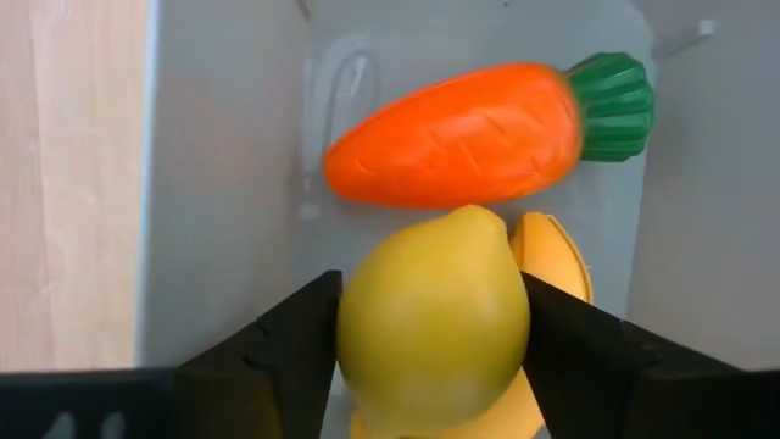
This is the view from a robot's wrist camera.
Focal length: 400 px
Looking at this photo, what's the depth of the carrot at (485, 135) in millimetres?
Answer: 99 millimetres
Give me the width of the carrot at (485, 135), please. In millimetres, please.
Answer: 34 millimetres
Give an estimate of the overall length of the carrot at (485, 135). In millimetres, please.
Answer: 88 millimetres
